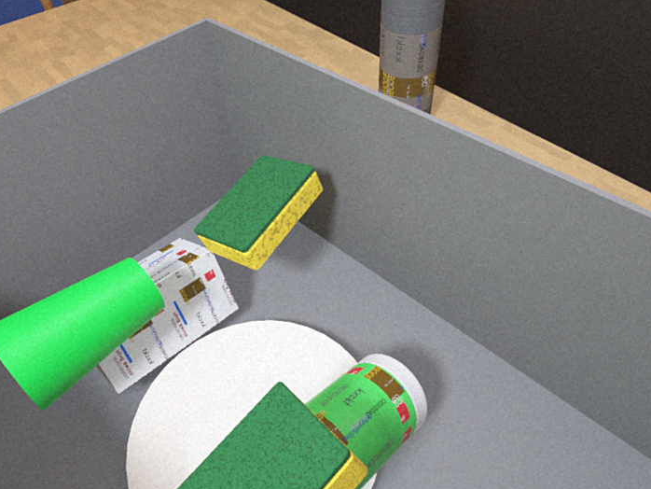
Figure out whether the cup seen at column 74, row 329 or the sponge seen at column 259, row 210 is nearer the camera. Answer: cup
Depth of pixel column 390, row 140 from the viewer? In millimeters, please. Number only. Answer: 405
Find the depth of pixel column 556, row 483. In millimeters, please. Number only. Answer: 397
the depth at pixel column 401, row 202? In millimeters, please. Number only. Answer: 441
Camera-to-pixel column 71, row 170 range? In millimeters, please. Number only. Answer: 467
